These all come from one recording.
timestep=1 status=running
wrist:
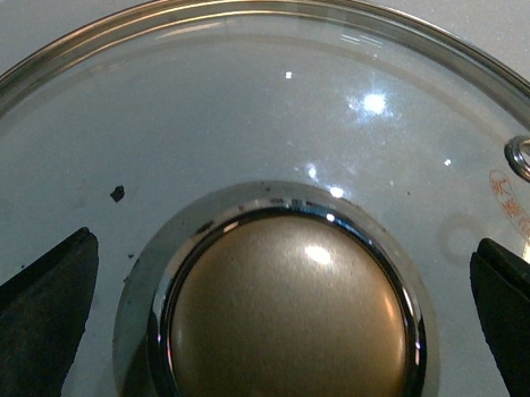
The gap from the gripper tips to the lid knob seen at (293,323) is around 2.5 cm.
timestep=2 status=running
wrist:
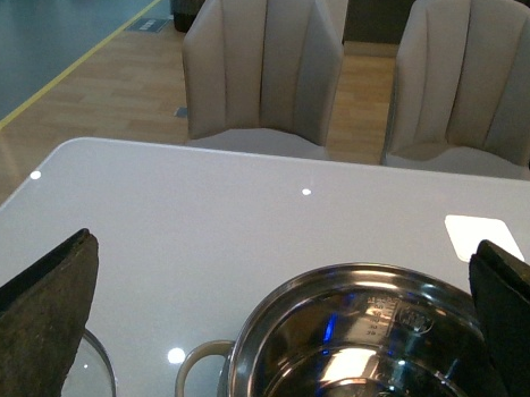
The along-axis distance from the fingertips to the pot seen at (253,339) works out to 14.8 cm.
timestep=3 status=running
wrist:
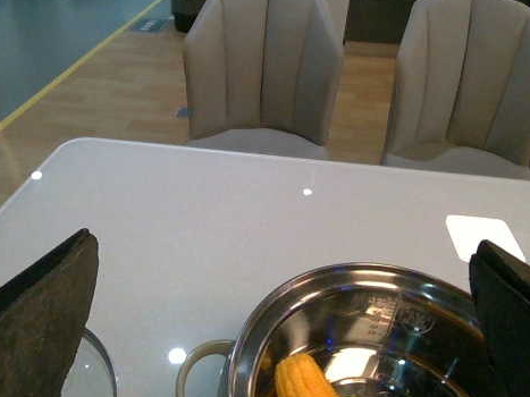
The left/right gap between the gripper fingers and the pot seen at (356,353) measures 9.4 cm to the right.
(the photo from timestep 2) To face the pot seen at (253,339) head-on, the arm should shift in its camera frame down.
